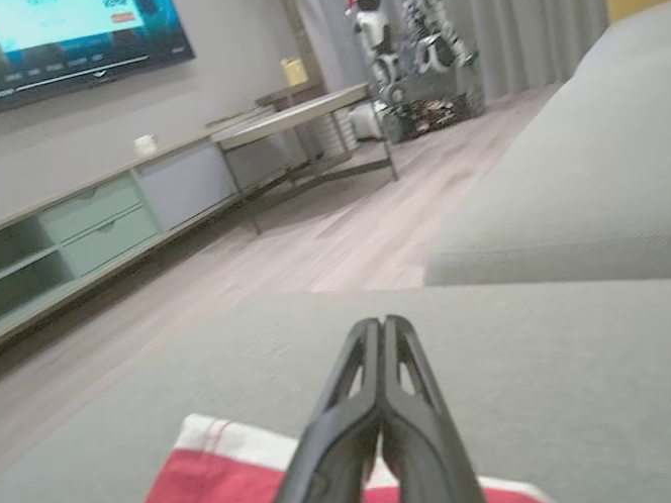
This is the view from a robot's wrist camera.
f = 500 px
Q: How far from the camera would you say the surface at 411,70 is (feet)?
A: 12
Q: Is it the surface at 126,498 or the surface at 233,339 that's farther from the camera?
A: surface at 233,339
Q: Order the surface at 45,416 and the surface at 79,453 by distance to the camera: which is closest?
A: surface at 79,453
